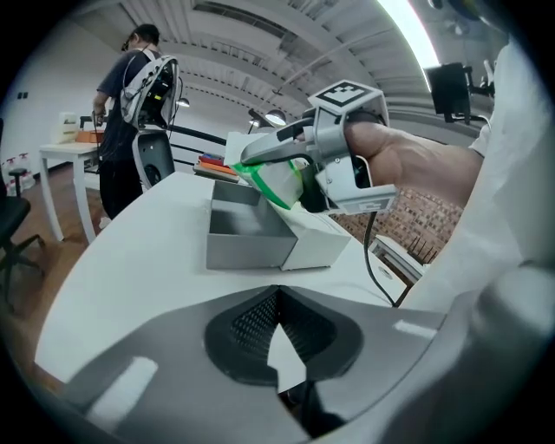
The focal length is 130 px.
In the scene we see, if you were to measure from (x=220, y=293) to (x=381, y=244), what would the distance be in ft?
4.642

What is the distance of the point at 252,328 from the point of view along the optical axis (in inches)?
2.67

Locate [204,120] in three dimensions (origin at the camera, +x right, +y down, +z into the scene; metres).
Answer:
(-2.141, -2.958, 2.941)

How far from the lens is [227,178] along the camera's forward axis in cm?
58.3

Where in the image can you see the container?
[247, 233]

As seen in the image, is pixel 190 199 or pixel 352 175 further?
pixel 190 199

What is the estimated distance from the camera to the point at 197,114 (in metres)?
2.796

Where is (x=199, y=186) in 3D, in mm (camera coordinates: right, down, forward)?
(-257, -118, 386)

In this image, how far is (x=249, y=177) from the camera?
15.9cm

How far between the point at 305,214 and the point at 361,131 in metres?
0.208

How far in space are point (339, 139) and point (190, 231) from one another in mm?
248

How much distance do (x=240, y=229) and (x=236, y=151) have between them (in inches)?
5.81

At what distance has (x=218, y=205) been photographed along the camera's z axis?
314 millimetres

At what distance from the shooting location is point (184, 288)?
0.119m

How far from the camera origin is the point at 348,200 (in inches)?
4.22

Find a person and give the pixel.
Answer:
[115, 139]

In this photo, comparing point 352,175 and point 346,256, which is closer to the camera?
point 352,175

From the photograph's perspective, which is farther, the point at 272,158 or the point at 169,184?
the point at 169,184

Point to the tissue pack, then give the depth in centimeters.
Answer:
[275, 185], 17.2 centimeters

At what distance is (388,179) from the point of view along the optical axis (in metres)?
0.105
